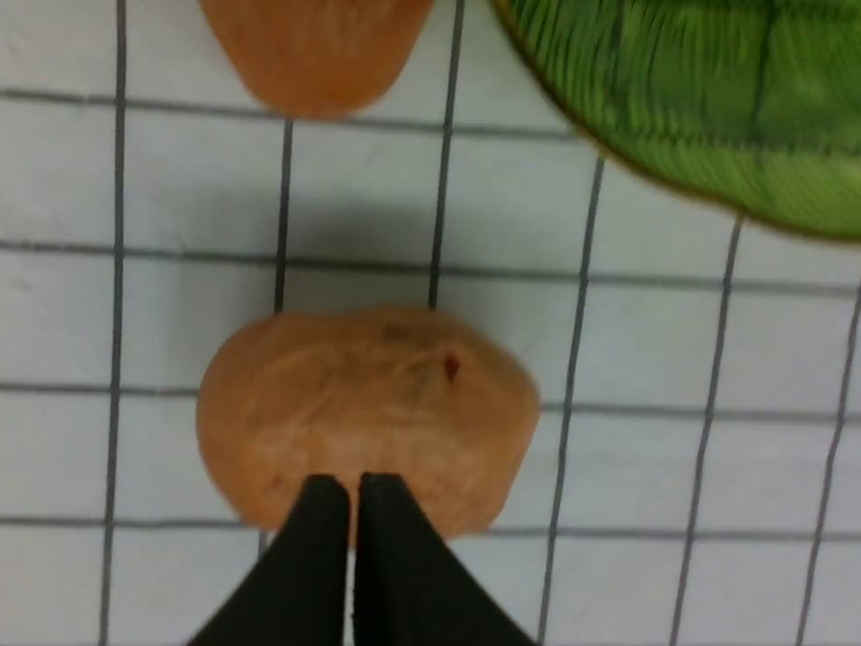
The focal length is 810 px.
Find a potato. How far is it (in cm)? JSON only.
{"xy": [376, 391], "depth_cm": 19.3}
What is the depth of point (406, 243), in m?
0.248
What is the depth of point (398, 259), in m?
0.249
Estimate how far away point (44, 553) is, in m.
0.248
